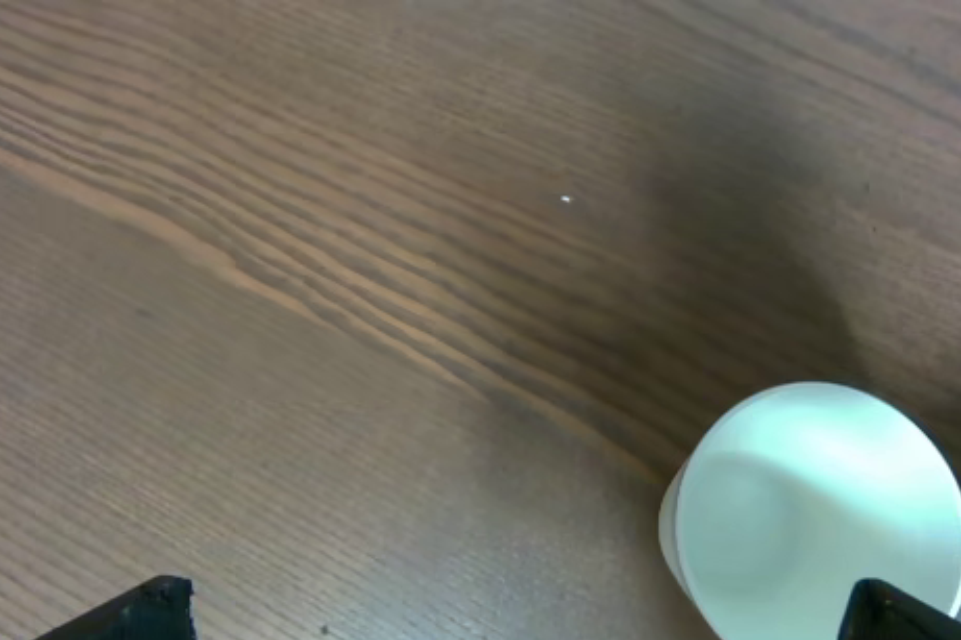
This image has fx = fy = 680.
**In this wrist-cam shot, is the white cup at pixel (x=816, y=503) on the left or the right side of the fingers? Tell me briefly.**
From what I can see, right.

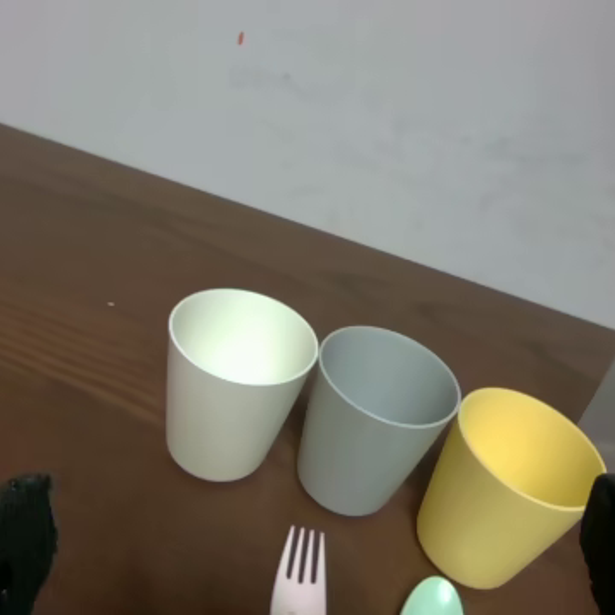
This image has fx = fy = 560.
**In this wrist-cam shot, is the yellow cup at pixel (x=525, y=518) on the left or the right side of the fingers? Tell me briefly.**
From what I can see, right.

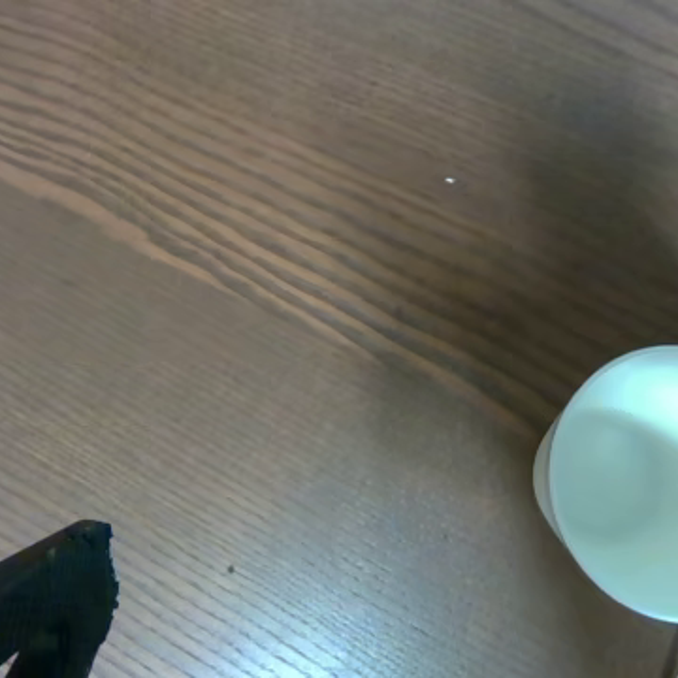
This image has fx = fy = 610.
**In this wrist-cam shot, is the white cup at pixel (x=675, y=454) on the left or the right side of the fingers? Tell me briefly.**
From what I can see, right.

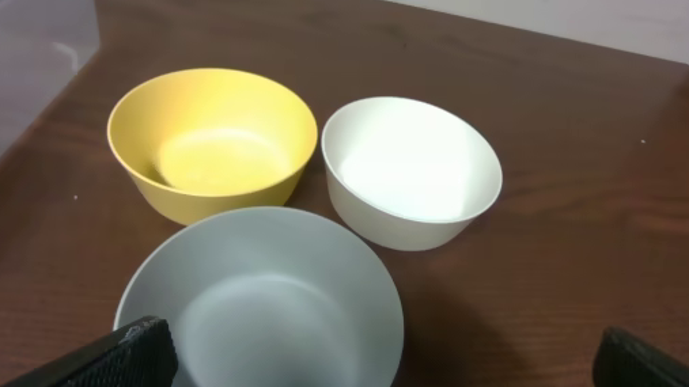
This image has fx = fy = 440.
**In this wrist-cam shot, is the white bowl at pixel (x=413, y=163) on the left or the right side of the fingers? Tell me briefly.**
From what I can see, right.

